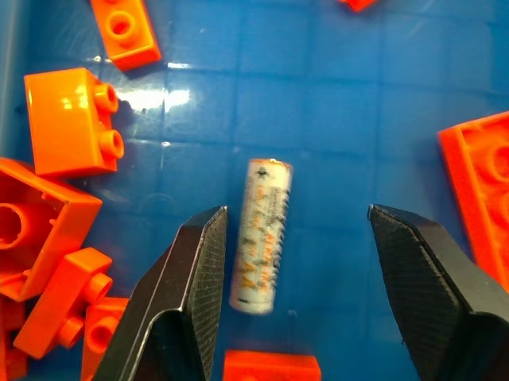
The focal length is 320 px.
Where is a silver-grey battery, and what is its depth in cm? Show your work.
Location: (262, 239)
Endpoints: (249, 313), (272, 159)
Apparent size = √((272 - 249)² + (313 - 159)²) = 156 px
Real size ≈ 5.1 cm
Depth = focal length · real size / apparent size = 320 · 5.1 / 156 = 10.5 cm
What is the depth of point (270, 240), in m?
0.102
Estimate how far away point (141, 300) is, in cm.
6.3
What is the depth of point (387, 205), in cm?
11.3
